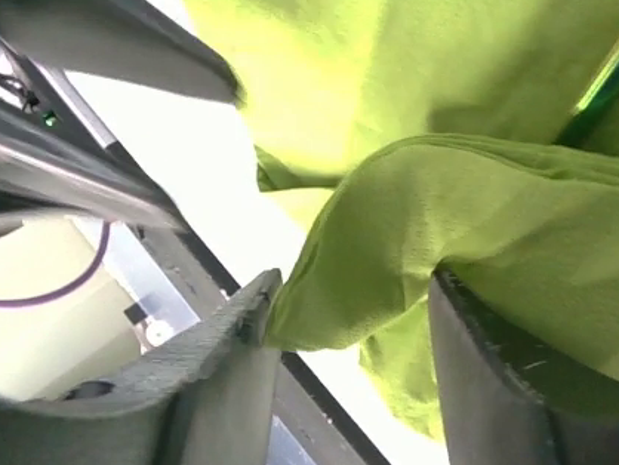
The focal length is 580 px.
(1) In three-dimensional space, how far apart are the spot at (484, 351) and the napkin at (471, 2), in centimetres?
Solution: It comes to 5.9 cm.
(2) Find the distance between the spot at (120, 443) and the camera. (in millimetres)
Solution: 53 mm.
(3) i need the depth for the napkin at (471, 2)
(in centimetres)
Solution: It's roughly 9.7 cm from the lens.
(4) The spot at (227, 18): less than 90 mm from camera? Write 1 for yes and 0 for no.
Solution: 0
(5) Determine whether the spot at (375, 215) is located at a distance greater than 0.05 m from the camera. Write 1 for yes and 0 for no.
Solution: 1
